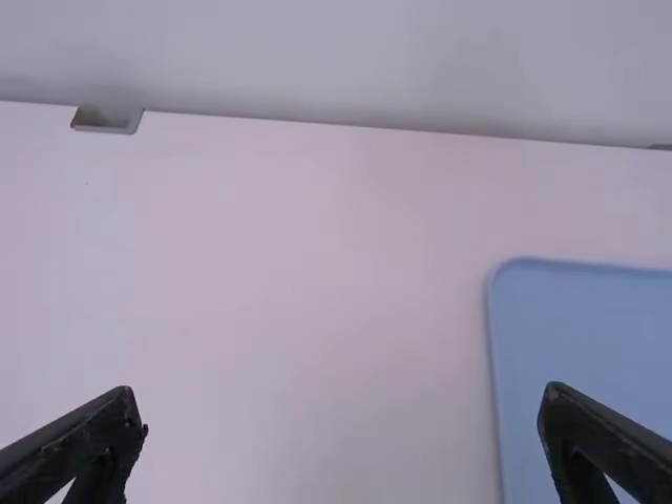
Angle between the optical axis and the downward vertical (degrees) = 27
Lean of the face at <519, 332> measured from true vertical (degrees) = 89
